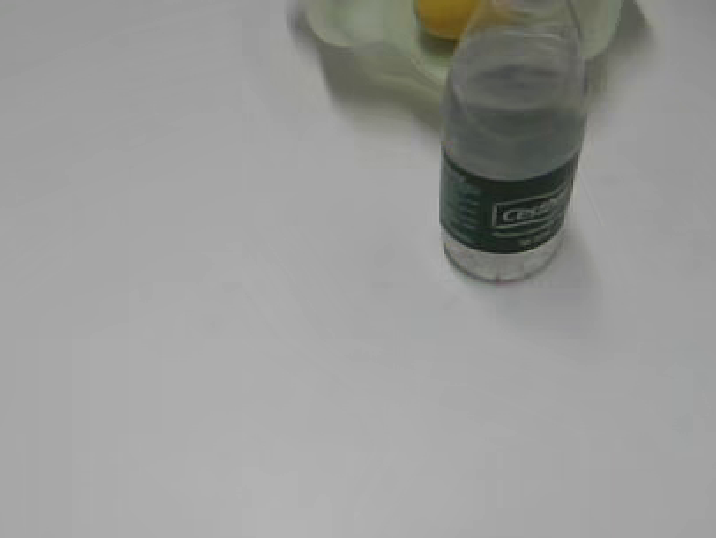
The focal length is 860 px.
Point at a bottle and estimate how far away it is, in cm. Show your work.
Location: (514, 104)
Edge pixels: (444, 138), (581, 142)
Size in the image = sqrt((581 - 444)^2 + (142 - 138)^2) = 137 px
Physical size: about 5.8 cm
Depth = focal length * physical size / size in the image = 860 * 5.8 / 137 = 36.4 cm
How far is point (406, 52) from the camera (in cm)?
46.5
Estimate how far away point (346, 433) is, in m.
0.40
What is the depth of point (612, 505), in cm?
37.7
